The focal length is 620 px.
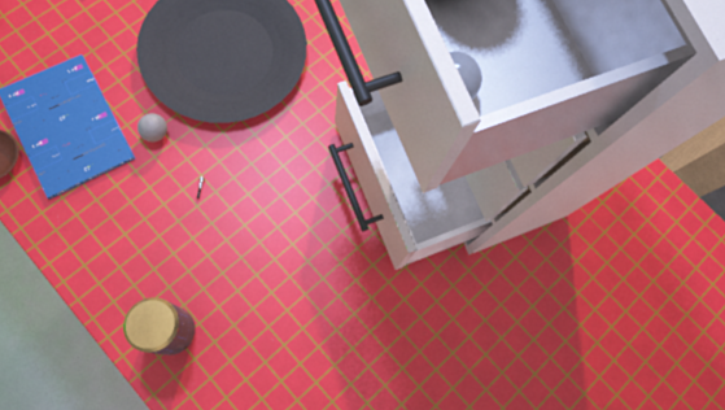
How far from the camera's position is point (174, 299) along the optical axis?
0.90 meters

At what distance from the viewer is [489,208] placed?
29.96 inches

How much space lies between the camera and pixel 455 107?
13.75 inches

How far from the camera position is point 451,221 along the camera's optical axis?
0.94m

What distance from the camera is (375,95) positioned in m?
0.91

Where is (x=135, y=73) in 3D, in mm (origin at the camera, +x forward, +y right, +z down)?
(983, -361, -210)

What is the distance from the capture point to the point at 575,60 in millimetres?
516

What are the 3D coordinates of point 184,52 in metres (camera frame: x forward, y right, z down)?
(0.995, -0.287, -0.247)

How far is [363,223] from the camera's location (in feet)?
2.81

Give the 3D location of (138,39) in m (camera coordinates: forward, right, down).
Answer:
(0.974, -0.355, -0.262)

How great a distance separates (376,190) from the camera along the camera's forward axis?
84.2 cm

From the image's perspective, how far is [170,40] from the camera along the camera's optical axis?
99.5 cm
